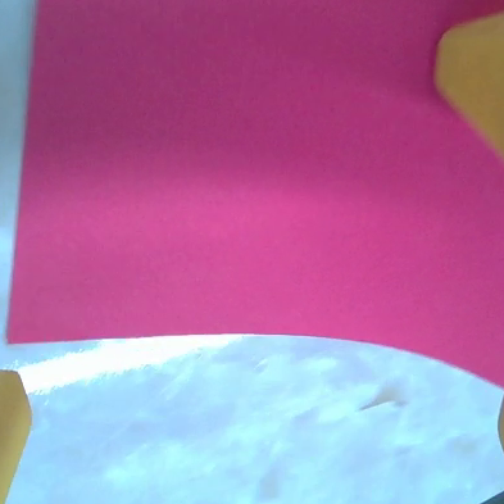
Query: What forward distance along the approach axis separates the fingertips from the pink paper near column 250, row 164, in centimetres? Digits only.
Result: 9
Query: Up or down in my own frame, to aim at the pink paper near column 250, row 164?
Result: up
